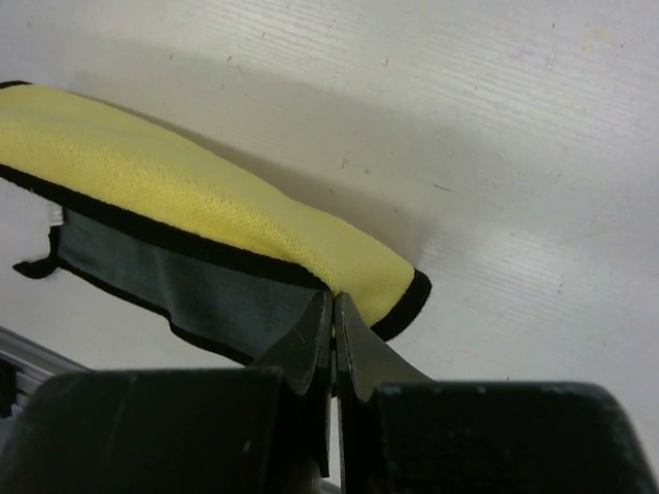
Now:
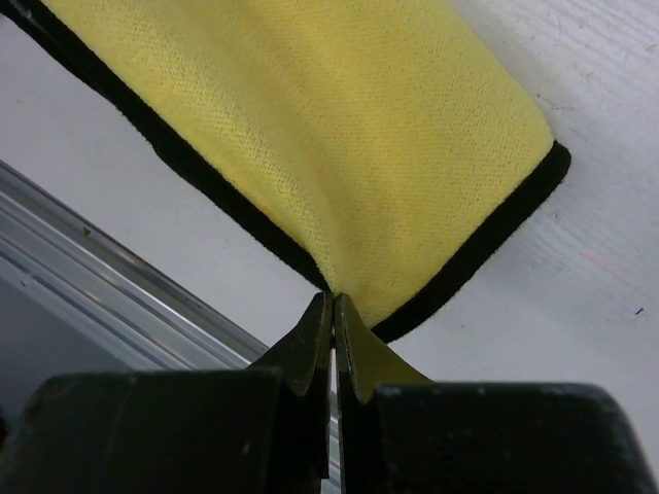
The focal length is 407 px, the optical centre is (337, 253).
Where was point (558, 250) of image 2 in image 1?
[444, 350]
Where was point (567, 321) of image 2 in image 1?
hidden
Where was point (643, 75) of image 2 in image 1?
[448, 247]
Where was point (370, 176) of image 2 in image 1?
hidden
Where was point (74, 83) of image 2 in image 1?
[111, 296]
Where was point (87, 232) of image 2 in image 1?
hidden
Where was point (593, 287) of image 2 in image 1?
[474, 369]
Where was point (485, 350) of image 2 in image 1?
hidden
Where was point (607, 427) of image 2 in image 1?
on the gripper
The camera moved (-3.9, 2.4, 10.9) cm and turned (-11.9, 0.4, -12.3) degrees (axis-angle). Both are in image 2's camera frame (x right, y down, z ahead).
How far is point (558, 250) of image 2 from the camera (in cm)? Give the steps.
In image 1: (444, 350)
Lens distortion: small
Corrected for the turn = (444, 350) rotated by (11.9, -0.4, 12.3) degrees = (424, 284)
Shift in x = 424 - 558 = -134 px
Pixels from centre = 424 - 337 = 87 px
Depth = (focal length * move right - pixels from centre * move ahead) / shift = (407 * (-3.9) - 87 * 10.9) / (-134) = (-1587.3 - 948.3) / (-134) = -2535.6 / (-134) = 18.9 cm
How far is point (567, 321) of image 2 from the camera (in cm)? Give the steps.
In image 1: hidden, so can't triangulate
Estimated depth ~ 20.0 cm
